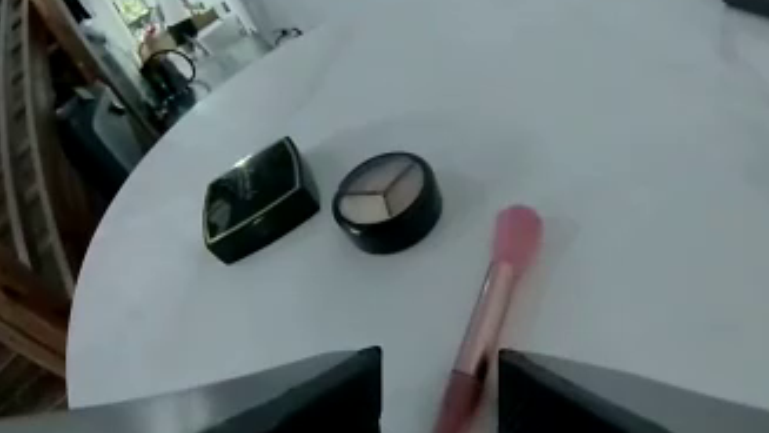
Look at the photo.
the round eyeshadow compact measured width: 4.8 centimeters
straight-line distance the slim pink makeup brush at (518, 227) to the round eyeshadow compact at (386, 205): 5.7 centimeters
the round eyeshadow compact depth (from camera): 15.3 centimeters
